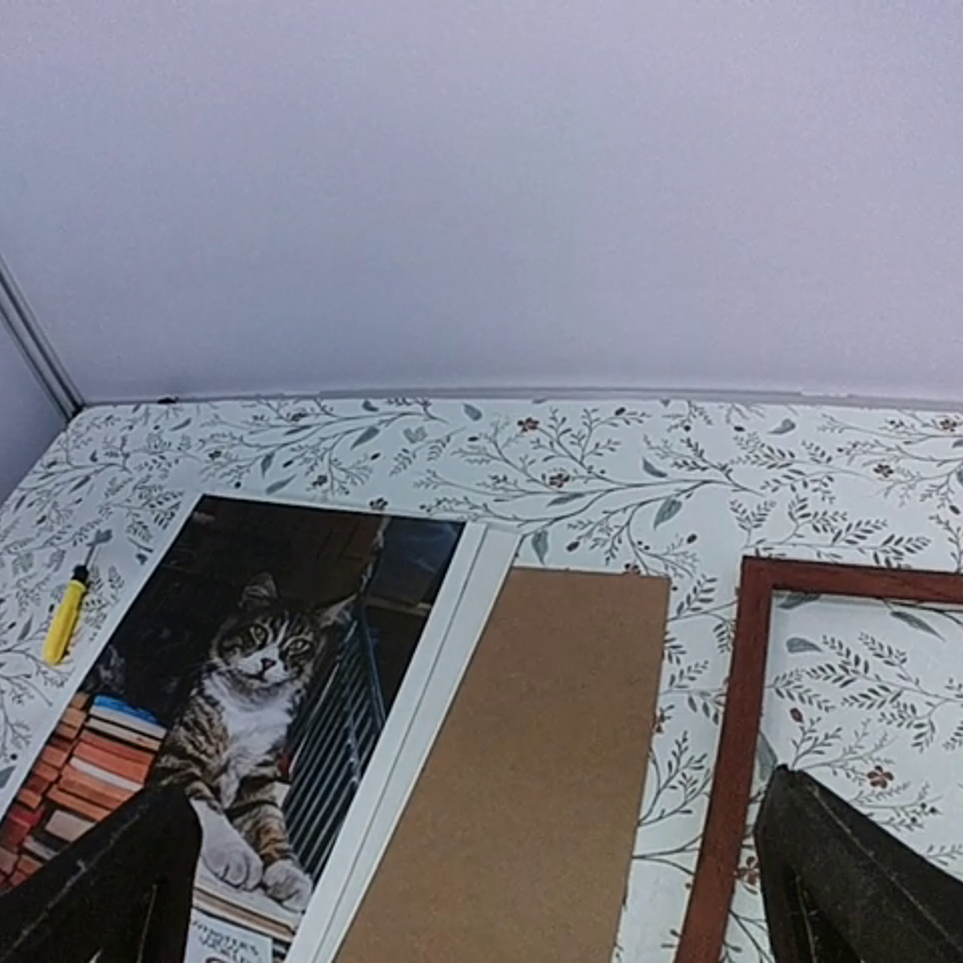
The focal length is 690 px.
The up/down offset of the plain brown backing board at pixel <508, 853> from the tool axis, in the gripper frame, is 24 cm down.
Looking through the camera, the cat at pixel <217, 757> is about 41 cm away.
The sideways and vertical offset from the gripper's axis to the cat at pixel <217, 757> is 16 cm to the left and 25 cm down.
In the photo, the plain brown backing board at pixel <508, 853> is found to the right of the gripper.
